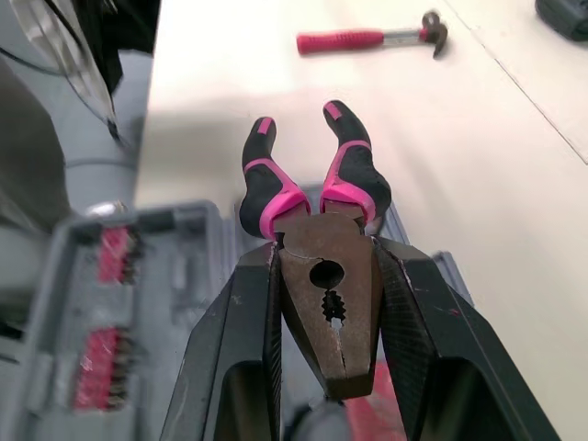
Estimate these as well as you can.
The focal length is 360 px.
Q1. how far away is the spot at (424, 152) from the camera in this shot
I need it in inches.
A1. 12.5 inches.

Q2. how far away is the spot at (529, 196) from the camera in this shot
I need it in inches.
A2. 11.3 inches.

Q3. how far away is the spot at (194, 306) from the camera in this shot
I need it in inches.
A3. 9.3 inches.

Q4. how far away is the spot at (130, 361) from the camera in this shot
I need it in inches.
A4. 8.5 inches.

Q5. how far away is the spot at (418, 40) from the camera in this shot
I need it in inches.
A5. 16.6 inches.

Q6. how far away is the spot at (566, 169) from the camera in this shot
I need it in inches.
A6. 11.9 inches.

